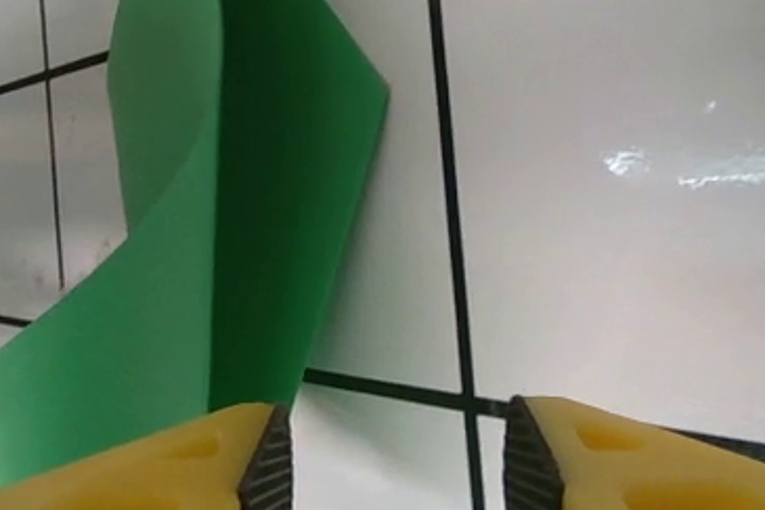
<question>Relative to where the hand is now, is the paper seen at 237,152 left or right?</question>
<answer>left</answer>
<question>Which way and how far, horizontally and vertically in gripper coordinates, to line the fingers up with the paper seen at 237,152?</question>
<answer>left 4.3cm / down 3.7cm</answer>
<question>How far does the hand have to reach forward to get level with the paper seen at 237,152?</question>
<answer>about 14.2cm</answer>
